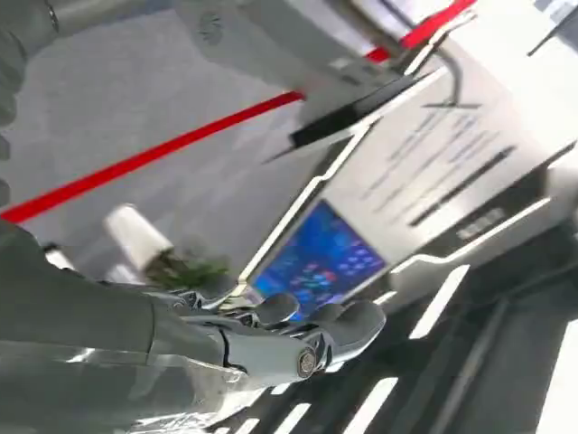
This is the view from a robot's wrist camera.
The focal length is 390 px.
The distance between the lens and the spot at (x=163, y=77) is 193.4 cm.
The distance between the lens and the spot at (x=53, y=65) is 141.2 cm.
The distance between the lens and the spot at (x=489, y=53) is 432.7 cm.
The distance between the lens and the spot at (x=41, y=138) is 161.2 cm.
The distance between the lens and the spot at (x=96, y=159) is 200.2 cm.
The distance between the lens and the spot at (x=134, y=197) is 266.2 cm.
